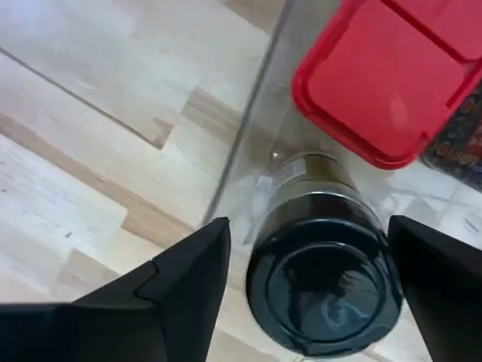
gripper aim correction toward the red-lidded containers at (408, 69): Right by 2.5 centimetres, then up by 5.3 centimetres.
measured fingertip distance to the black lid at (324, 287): 2.8 centimetres.
